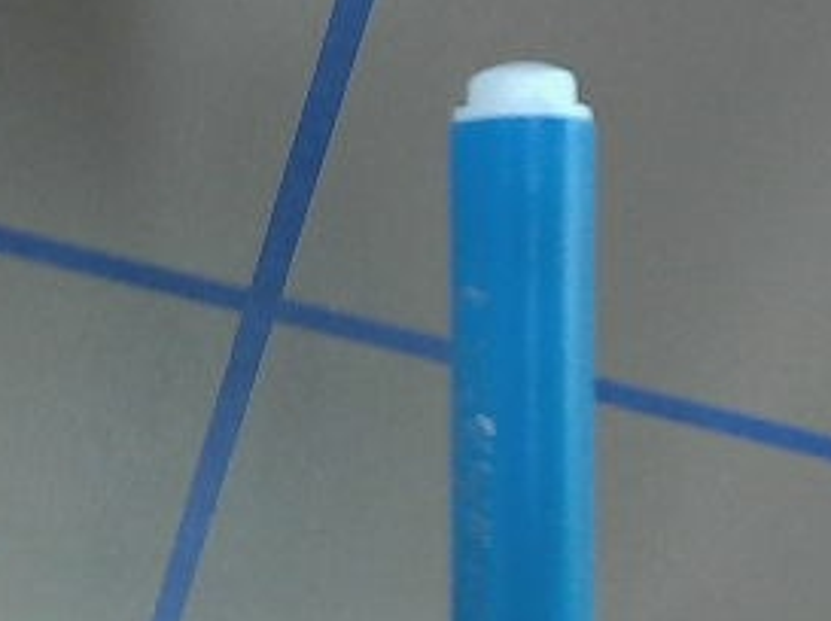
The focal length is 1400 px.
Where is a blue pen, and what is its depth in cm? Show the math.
Location: (525, 135)
Edges: (455, 503), (592, 503)
Apparent span = 592 − 455 = 137 px
True span ≈ 1.3 cm
Distance = focal length × true span ÷ apparent span = 1400 × 1.3 ÷ 137 = 13.3 cm
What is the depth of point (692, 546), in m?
0.517
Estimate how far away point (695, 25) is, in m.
0.391
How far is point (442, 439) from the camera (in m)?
0.496
